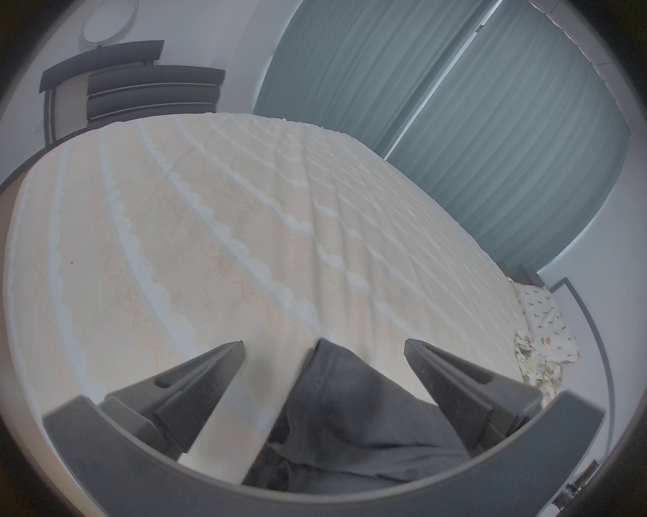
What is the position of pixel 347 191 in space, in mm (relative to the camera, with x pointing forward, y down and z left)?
(340, -136, -51)

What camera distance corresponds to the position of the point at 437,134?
98.6cm

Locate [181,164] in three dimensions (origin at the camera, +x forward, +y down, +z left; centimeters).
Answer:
(18.0, -13.0, 19.3)

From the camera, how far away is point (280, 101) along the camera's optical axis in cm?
137.2

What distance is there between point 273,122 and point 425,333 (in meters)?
0.670

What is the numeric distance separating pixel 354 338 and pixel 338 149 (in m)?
0.636

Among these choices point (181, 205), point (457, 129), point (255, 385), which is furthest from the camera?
point (457, 129)

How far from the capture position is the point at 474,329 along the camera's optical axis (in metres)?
0.258

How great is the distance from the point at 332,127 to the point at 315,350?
68.28 inches

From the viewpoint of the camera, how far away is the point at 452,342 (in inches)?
8.03

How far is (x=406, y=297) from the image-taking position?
0.709ft

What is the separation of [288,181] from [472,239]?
4.089 feet

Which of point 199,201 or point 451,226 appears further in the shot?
point 451,226

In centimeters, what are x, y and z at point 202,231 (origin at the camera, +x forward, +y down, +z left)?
(14.0, -2.5, 11.1)

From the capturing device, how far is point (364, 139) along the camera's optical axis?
127.6 cm

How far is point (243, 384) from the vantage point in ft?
0.292

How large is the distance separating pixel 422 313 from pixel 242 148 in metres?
0.398

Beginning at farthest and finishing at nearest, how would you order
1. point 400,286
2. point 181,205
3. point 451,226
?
point 451,226 → point 400,286 → point 181,205

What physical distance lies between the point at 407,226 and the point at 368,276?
0.824 feet

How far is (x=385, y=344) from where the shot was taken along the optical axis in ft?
0.511

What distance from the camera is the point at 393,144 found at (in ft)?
3.906

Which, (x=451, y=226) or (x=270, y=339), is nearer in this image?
(x=270, y=339)

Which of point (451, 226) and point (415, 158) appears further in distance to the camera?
point (415, 158)
